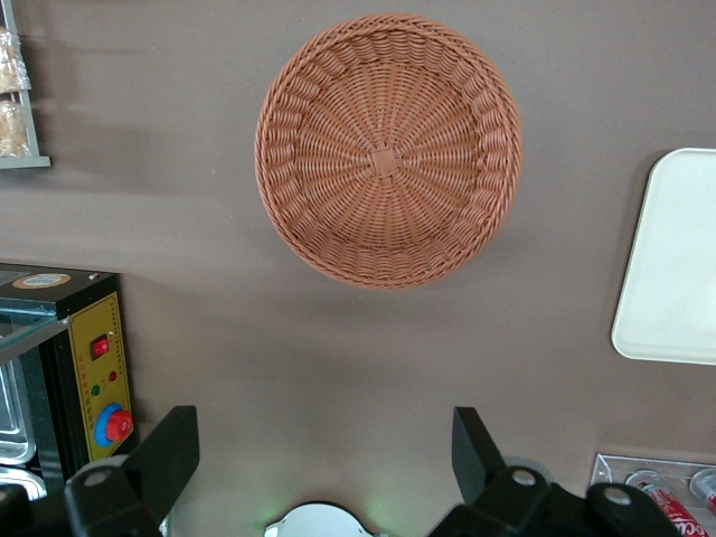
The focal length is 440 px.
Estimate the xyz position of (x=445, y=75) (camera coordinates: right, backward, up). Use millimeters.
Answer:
(94, -480, 221)

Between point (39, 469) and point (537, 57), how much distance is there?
0.80 m

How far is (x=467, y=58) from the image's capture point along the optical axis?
438 mm

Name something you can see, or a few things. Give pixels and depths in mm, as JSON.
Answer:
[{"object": "empty basket", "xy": [387, 151], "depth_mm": 515}, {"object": "tray", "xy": [682, 281], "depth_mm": 536}]

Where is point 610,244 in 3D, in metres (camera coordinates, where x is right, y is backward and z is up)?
(0.308, -0.533, 0.037)

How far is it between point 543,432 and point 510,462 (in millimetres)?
68

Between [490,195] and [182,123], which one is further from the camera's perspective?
[182,123]

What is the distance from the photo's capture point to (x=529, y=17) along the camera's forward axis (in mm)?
471

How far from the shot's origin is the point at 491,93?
0.45 metres

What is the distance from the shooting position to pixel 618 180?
511 mm

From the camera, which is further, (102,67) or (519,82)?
(102,67)

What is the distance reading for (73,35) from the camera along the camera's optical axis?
1.707 feet

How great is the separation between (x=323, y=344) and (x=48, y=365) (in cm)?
33.0

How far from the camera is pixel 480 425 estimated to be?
0.13 meters

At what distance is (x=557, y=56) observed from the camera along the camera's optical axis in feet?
1.57

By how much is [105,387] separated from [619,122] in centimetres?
72.5

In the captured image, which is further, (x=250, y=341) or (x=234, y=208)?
(x=250, y=341)

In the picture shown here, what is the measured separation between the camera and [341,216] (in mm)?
543
